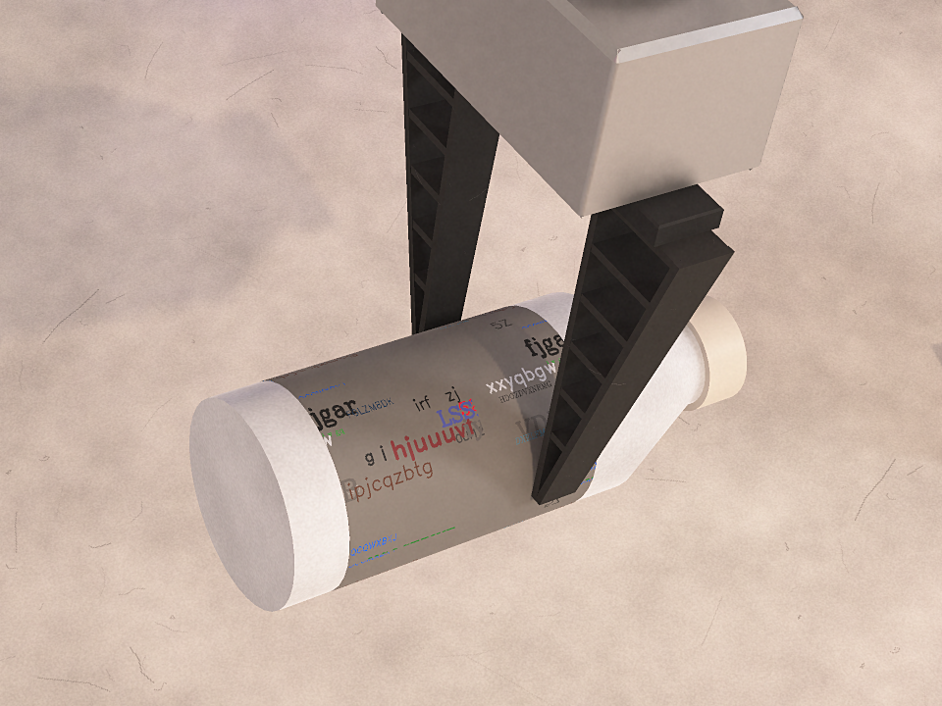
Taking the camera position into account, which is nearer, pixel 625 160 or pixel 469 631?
pixel 625 160

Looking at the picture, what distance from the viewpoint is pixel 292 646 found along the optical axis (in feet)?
2.175

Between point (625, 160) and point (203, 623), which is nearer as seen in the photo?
point (625, 160)

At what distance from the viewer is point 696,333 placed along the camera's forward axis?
56.1 centimetres

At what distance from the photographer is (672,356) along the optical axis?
1.809 ft

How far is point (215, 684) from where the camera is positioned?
2.143 ft

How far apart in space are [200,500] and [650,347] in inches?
5.14

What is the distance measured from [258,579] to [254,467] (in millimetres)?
33

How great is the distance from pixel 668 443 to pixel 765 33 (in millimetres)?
304

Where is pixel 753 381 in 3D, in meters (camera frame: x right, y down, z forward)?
(0.100, 0.010, 0.737)

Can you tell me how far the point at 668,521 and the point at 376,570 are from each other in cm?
20.7

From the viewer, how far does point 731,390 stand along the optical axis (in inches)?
22.47

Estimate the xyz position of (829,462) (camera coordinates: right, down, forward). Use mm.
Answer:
(124, 38, 716)

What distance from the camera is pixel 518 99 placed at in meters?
0.444

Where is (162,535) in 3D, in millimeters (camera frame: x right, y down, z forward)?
(-102, 61, 688)

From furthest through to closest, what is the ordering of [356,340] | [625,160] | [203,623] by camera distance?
[356,340], [203,623], [625,160]

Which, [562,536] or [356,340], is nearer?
[562,536]

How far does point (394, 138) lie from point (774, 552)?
23.0cm

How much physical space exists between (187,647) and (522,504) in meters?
0.180

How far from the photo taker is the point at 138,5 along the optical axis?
0.851 metres

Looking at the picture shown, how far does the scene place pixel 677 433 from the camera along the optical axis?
0.721m

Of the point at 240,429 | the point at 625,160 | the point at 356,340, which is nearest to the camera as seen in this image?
the point at 625,160

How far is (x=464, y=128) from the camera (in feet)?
1.664
